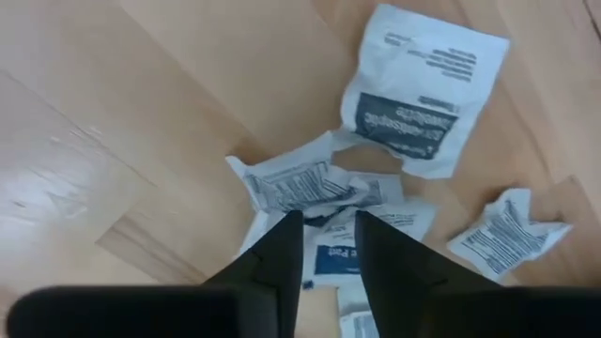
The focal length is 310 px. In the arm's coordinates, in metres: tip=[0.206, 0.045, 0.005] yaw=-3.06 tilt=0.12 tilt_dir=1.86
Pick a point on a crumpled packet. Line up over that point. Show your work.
Crumpled packet: at (310, 183)
Spot straight below the gripper: (329, 217)
Gap right in the image ≈ -0.007 m
Gap up in the image ≈ 0.015 m
Image right, in the arm's axes = (cos(yaw), sin(yaw)) = (cos(-3.06), sin(-3.06)) = (-0.997, -0.082)
Image up, in the arm's axes = (-sin(yaw), cos(yaw)) = (0.082, -0.997)
Move = gap right × image right + gap up × image up = -0.007 × (-0.997, -0.082) + 0.015 × (0.082, -0.997) = (0.008, -0.014) m
New position = tip + move = (0.206, 0.045) + (0.008, -0.014) = (0.214, 0.031) m
Distance to move = √(0.008² + (-0.014)²) = 0.016 m
Lined up to begin with (within 0.02 m)? 0.016 < 0.02, so yes
